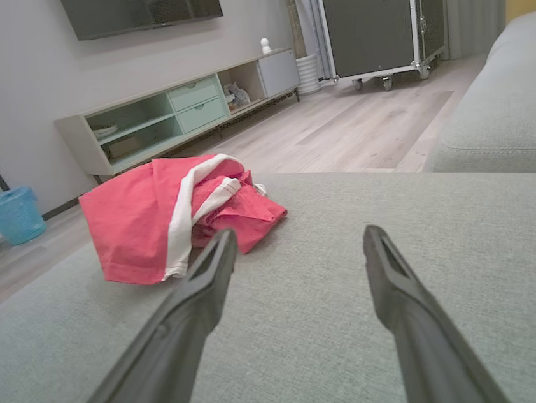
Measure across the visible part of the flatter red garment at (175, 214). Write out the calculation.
True size ~ 17.9 cm
Endpoints: (94, 244), (255, 186)
Apparent size = sqrt((255 - 94)**2 + (244 - 186)**2) = 171 px
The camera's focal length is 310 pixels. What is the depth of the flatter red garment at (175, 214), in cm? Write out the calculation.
Distance = focal length * true size / apparent size = 310 * 17.9 / 171 = 32.5 cm
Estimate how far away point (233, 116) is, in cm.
242.5
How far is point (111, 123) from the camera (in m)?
2.011
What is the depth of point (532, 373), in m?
0.156
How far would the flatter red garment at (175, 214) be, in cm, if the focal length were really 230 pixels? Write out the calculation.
Distance = focal length * true size / apparent size = 230 * 17.9 / 171 = 24.1 cm
